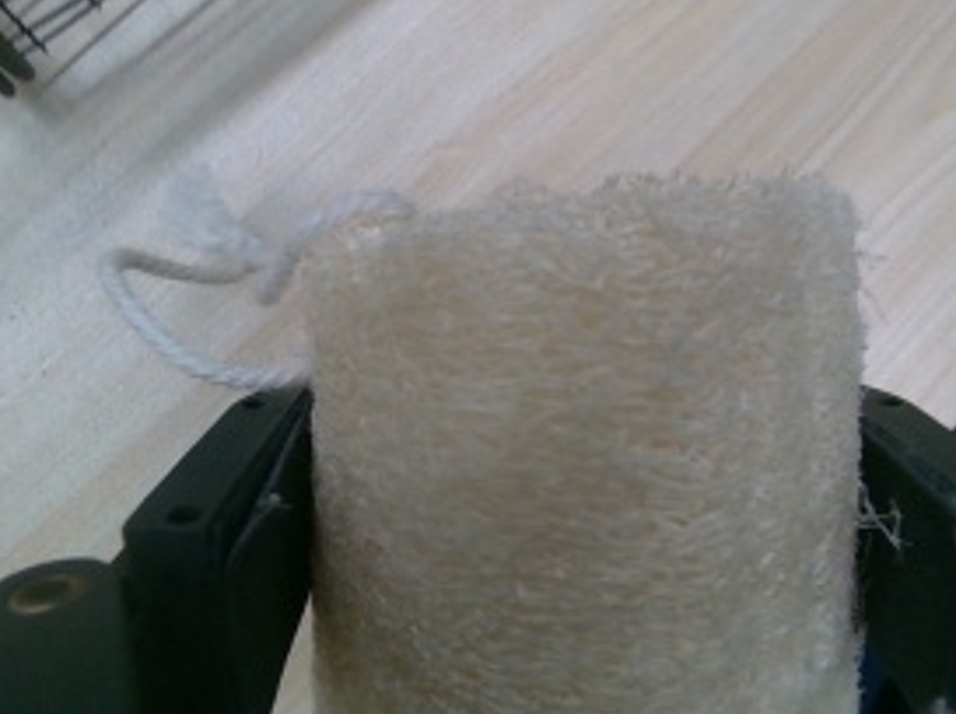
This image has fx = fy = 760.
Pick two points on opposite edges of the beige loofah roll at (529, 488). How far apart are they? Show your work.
True size ≈ 5.6 cm
Endpoints: (316, 488), (856, 488)
Size in the image = 856 - 316 = 540 px
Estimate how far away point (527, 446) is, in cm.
6.6
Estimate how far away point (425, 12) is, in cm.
16.0
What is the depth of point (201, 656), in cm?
6.7
